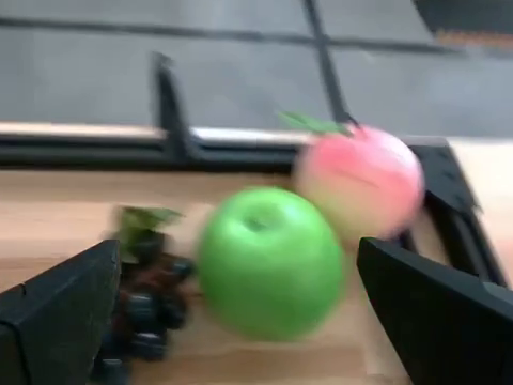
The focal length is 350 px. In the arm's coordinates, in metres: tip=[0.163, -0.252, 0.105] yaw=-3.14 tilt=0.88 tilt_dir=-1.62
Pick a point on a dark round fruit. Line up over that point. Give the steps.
Dark round fruit: at (173, 309)
Where the gripper would land: (223, 303)
Offset right in the picture ~ -0.026 m
Offset up in the picture ~ -0.001 m
Picture right, in the arm's axes = (cos(yaw), sin(yaw)) = (cos(-3.14), sin(-3.14)) = (-1.000, -0.002)
Picture up, in the arm's axes = (-sin(yaw), cos(yaw)) = (0.002, -1.000)
Move = offset right * picture right + offset up * picture up = -0.026 * (-1.000, -0.002) + (-0.001) * (0.002, -1.000) = (0.026, 0.001) m
Goal = tip + move = (0.163, -0.252) + (0.026, 0.001) = (0.189, -0.251) m
Length of the move = sqrt(0.026**2 + 0.001**2) = 0.026 m
Lined up before moving (within 0.02 m)? 0.026 >= 0.02, so no
